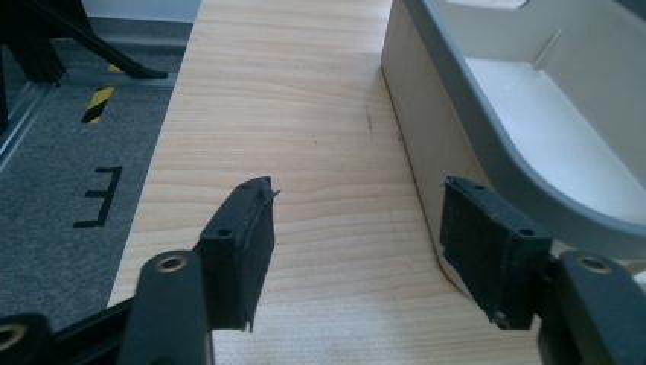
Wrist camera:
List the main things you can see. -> Gripper fingers, wooden table, pale tub, grey floor, tape marks
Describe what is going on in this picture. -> A gripper with two dark fingers is held open above a light wood surface, with one finger next to the side of a pale tub with a grey rim. Nothing is held between the fingers. Past the left edge of the wood is a grey floor with some tape marks on it.
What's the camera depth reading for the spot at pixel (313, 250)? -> 18.1 centimetres
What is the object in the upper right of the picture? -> It is an open, pale tub with a grey rim.
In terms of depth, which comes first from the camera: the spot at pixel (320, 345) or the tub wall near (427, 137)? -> the spot at pixel (320, 345)
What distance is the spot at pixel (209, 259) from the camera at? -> 7.1 centimetres
